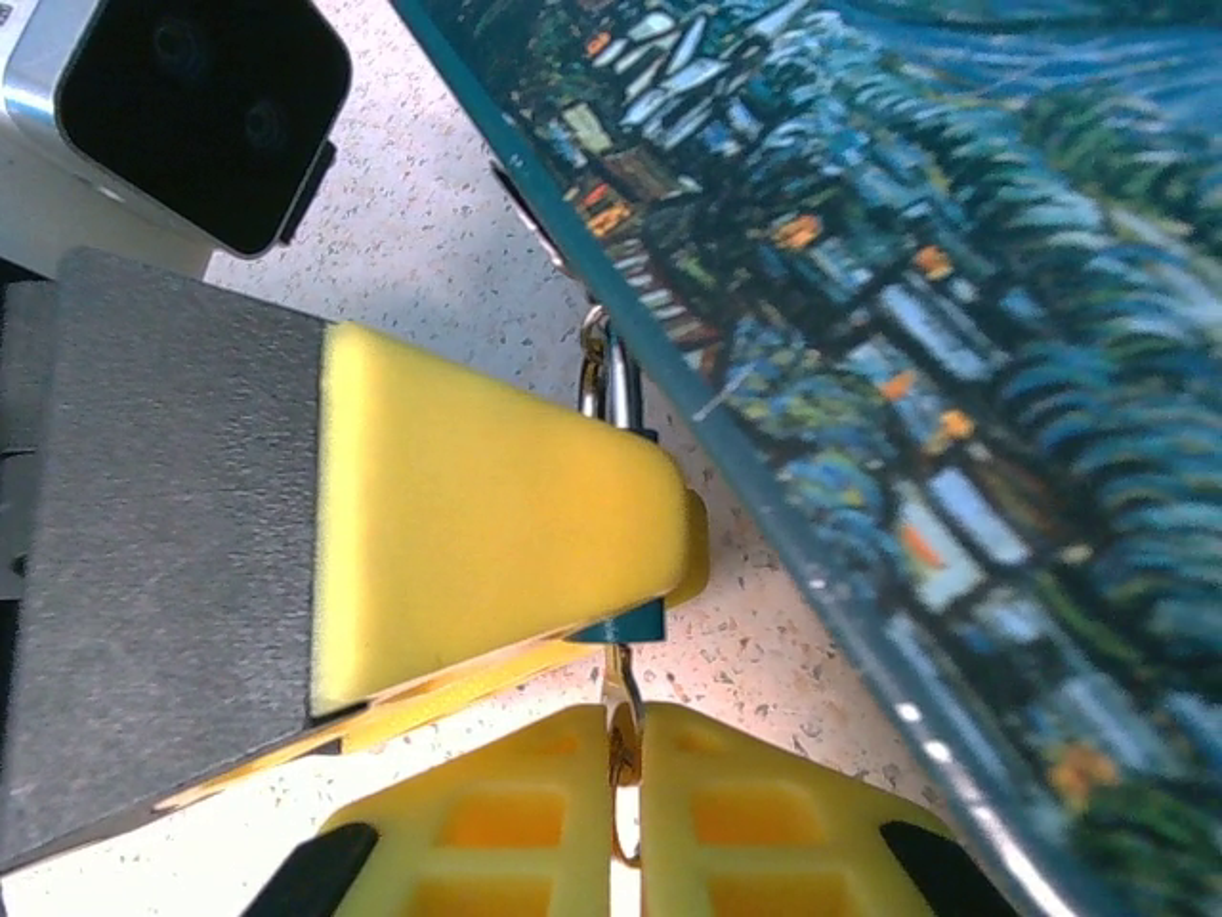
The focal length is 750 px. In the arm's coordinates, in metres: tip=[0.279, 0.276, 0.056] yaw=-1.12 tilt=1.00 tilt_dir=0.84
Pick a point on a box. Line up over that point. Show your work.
Box: at (995, 383)
Where the gripper would land: (625, 744)
Offset right in the picture ≈ 0.050 m
Offset up in the picture ≈ 0.019 m
Picture right, in the arm's axes = (cos(yaw), sin(yaw)) = (cos(-1.12), sin(-1.12)) = (0.436, -0.900)
Picture up, in the arm's axes = (-sin(yaw), cos(yaw)) = (0.900, 0.436)
Move = offset right · picture right + offset up · picture up = 0.050 · (0.436, -0.900) + 0.019 · (0.900, 0.436) = (0.039, -0.037) m
Goal = tip + move = (0.279, 0.276) + (0.039, -0.037) = (0.318, 0.239) m
Length of the move = √(0.039² + (-0.037)²) = 0.054 m
Lined up before moving (within 0.02 m)? 0.054 ≥ 0.02, so no
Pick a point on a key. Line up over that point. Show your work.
Key: at (617, 736)
Where the gripper would land: (625, 744)
Offset right in the picture ≈ 0.006 m
Offset up in the picture ≈ -0.001 m
Picture right, in the arm's axes = (cos(yaw), sin(yaw)) = (cos(-1.12), sin(-1.12)) = (0.436, -0.900)
Picture up, in the arm's axes = (-sin(yaw), cos(yaw)) = (0.900, 0.436)
Move = offset right · picture right + offset up · picture up = 0.006 · (0.436, -0.900) + (-0.001) · (0.900, 0.436) = (0.002, -0.006) m
Goal = tip + move = (0.279, 0.276) + (0.002, -0.006) = (0.281, 0.270) m
Length of the move = √(0.002² + (-0.006)²) = 0.006 m
Lined up before moving (within 0.02 m)? 0.006 < 0.02, so yes
